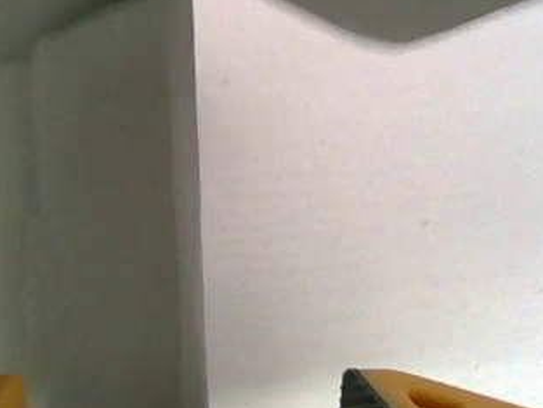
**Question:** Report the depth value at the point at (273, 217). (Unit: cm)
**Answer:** 14.6 centimeters

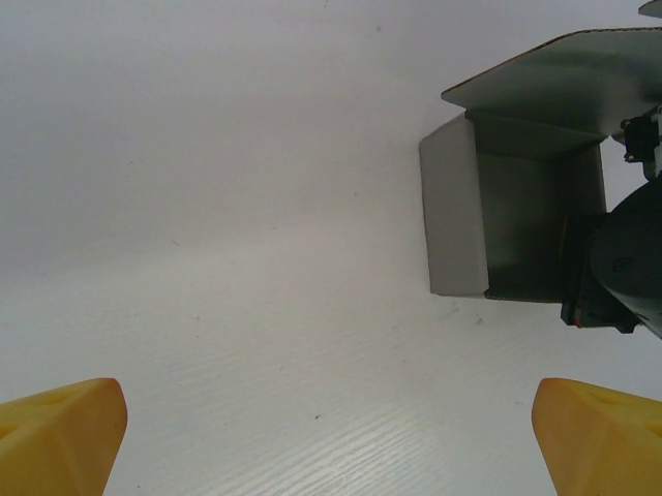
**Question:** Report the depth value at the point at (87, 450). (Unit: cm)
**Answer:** 8.0 centimeters

